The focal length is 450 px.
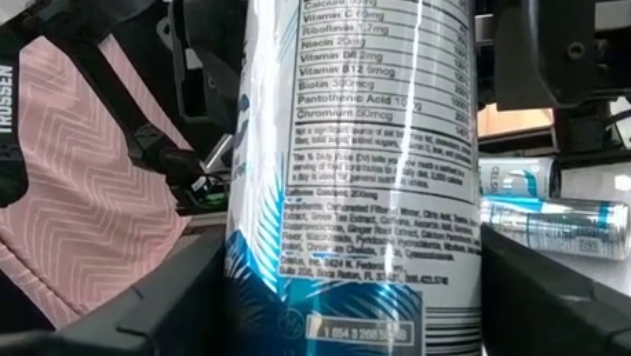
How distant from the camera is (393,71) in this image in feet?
0.282

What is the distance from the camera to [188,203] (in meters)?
0.793

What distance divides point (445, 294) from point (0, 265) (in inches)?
82.16

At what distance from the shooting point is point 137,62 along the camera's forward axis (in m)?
2.374

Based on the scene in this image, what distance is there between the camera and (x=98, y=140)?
212.5cm

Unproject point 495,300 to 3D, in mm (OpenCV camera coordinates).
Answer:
(36, 24, 89)

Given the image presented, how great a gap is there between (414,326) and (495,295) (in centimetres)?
2.3

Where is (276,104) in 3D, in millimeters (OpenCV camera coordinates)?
(-8, -15, 88)

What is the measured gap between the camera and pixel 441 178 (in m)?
0.085

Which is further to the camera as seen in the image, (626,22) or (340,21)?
(626,22)

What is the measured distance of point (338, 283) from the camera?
0.249 ft

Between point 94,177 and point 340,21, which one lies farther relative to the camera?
point 94,177

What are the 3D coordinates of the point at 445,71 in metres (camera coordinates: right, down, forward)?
(0.026, -0.022, 0.091)

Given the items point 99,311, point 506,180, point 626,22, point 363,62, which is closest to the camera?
point 99,311

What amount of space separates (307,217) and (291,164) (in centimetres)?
1.1

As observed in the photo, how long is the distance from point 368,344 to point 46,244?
213.9cm

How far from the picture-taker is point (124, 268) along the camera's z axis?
213.2 cm

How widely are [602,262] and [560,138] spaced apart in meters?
0.166

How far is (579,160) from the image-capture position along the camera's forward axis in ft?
1.701

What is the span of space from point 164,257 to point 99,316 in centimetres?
242.8

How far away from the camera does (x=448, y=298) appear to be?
0.080 metres

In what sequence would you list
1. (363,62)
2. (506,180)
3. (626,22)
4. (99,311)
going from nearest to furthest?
(99,311), (363,62), (626,22), (506,180)

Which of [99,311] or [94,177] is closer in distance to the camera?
[99,311]
